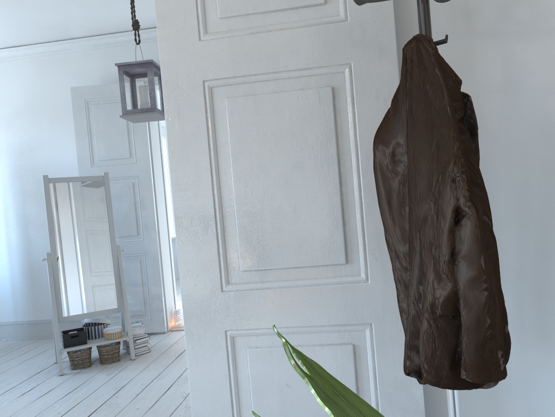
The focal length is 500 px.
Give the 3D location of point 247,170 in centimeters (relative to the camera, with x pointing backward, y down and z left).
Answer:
(-141, -11, 8)

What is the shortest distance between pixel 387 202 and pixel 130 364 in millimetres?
3243

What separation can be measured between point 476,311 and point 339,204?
0.54 metres

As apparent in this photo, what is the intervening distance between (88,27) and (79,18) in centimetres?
21

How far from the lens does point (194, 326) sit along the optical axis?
144cm

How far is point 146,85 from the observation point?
9.70 ft

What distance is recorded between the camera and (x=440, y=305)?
93 centimetres

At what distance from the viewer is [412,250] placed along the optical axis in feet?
3.34

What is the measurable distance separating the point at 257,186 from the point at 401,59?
55 centimetres

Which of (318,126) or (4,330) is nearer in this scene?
(318,126)

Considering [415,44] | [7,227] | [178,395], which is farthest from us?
[7,227]

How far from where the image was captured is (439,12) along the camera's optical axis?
1.41m

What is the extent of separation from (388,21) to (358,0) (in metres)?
0.20

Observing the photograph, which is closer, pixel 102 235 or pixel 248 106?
pixel 248 106

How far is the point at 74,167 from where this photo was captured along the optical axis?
4.81 meters

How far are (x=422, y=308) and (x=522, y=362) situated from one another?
622 mm

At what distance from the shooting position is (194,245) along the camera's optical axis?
1436 millimetres

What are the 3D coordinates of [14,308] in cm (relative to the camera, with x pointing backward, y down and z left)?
(-493, 100, 261)

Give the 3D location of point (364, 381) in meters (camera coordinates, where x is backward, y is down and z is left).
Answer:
(-1.38, 0.49, -0.24)

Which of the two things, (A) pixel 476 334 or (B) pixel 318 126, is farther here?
(B) pixel 318 126

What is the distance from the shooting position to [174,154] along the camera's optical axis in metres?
1.44

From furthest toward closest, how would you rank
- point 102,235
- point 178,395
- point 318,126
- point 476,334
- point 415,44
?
point 102,235 > point 178,395 > point 318,126 > point 415,44 > point 476,334

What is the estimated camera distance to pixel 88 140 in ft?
15.1
